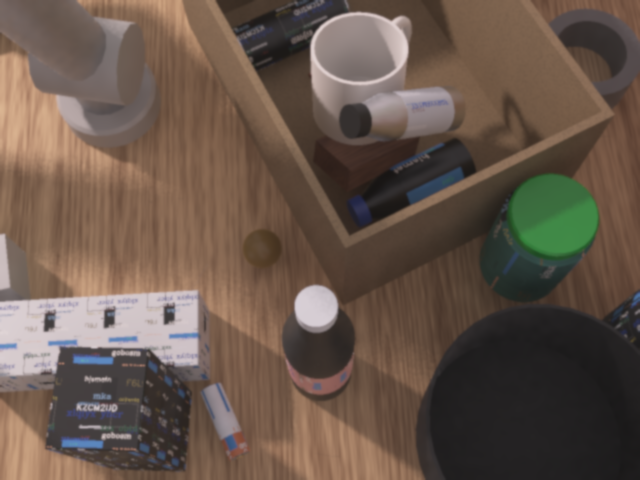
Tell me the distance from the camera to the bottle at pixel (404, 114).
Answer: 69.0cm
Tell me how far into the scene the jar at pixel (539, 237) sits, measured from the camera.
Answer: 66.8cm
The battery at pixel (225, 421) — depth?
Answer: 73.3cm
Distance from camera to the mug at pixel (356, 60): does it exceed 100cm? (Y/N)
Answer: N
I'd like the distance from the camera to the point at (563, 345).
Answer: 74.6cm
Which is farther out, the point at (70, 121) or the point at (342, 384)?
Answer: the point at (70, 121)
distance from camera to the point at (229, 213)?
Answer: 82.9cm
